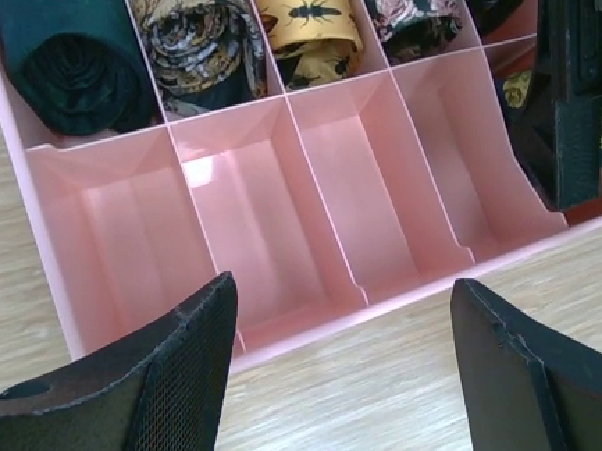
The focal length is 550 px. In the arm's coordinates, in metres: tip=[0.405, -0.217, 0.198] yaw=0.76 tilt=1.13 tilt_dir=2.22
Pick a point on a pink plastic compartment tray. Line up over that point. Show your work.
Pink plastic compartment tray: pixel (366, 190)
Spot straight below the gripper: (277, 322)
Error right in the image ≈ 0.053 m
Error up in the image ≈ 0.083 m
Image right, in the arm's axes = (cos(yaw), sin(yaw)) = (cos(0.76), sin(0.76)) = (0.725, 0.689)
Image up, in the arm's axes = (-sin(yaw), cos(yaw)) = (-0.689, 0.725)
Move = error right × image right + error up × image up = 0.053 × (0.725, 0.689) + 0.083 × (-0.689, 0.725) = (-0.019, 0.097) m
Goal = tip + move = (0.405, -0.217) + (-0.019, 0.097) = (0.386, -0.120) m
Length of the move = √((-0.019)² + 0.097²) = 0.099 m
Already lined up (within 0.02 m)? 0.099 ≥ 0.02, so no
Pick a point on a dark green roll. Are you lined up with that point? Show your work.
Dark green roll: pixel (57, 7)
Spot straight below the gripper: (277, 322)
Error right in the image ≈ -0.109 m
Error up in the image ≈ 0.124 m
Image right, in the arm's axes = (cos(yaw), sin(yaw)) = (cos(0.76), sin(0.76)) = (0.725, 0.689)
Image up, in the arm's axes = (-sin(yaw), cos(yaw)) = (-0.689, 0.725)
Move = error right × image right + error up × image up = -0.109 × (0.725, 0.689) + 0.124 × (-0.689, 0.725) = (-0.164, 0.015) m
Goal = tip + move = (0.405, -0.217) + (-0.164, 0.015) = (0.241, -0.202) m
Length of the move = √((-0.164)² + 0.015²) = 0.165 m
Lined up (within 0.02 m)? 0.165 ≥ 0.02, so no
